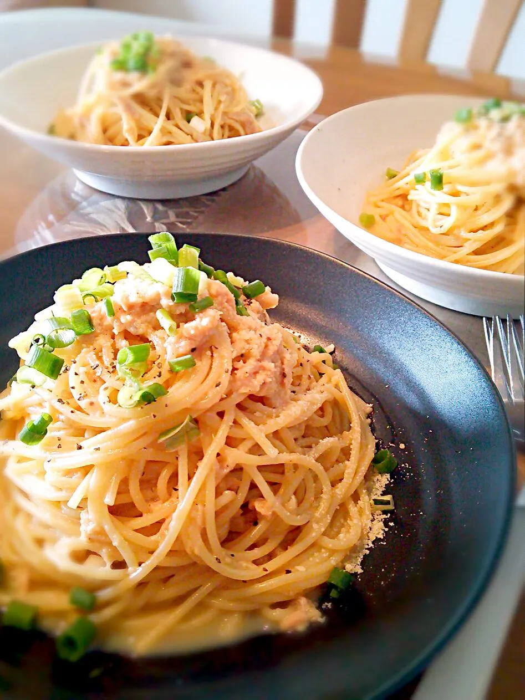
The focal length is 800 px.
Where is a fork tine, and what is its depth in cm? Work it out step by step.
Pixel: (490, 342)
Edges: (485, 316), (493, 381)
Size in the image = sqrt((493 - 485)^2 + (381 - 316)^2) = 65 px
Real size: about 3.7 cm
Distance from the camera = focal length * real size / size in the image = 800 * 3.7 / 65 = 45.5 cm
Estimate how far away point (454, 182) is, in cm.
35.0
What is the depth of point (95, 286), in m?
0.53
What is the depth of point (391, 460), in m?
0.54
